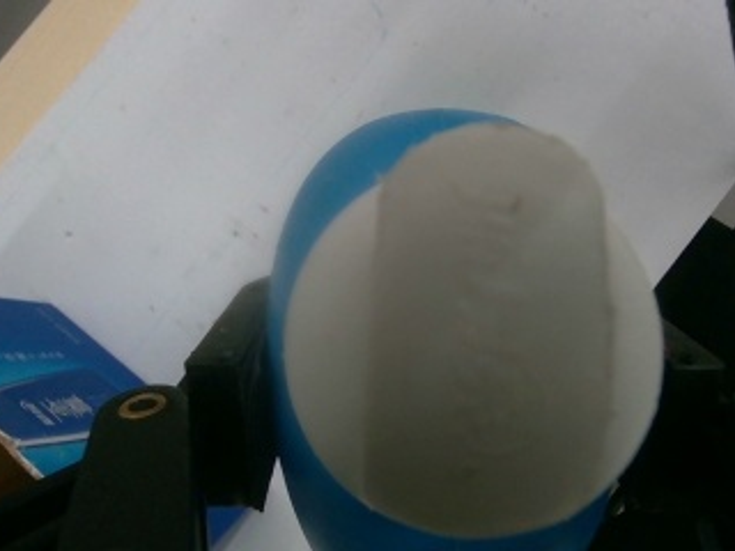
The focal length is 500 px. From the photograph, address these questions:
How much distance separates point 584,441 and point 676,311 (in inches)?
19.05

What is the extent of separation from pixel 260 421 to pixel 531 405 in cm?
4.2

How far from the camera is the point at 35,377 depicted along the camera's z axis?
0.317 metres

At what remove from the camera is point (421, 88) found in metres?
0.420

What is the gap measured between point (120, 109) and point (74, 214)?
102 mm

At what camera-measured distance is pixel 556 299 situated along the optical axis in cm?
6.0

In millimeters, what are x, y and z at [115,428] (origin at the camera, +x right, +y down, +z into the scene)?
(-32, 20, 65)

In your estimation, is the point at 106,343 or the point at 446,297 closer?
the point at 446,297

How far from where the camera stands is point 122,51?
44.8cm

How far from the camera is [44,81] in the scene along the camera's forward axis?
1.488ft

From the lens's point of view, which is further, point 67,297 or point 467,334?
point 67,297

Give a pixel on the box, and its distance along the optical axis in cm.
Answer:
[17, 368], 31.3 cm

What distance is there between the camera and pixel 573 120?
40.7 cm

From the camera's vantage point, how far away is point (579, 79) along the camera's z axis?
1.345 feet

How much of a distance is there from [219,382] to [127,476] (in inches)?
0.72

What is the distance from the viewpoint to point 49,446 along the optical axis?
0.271 metres

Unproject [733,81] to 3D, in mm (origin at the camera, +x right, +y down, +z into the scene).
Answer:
(301, -160, 399)

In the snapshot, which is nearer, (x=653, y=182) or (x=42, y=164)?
(x=653, y=182)
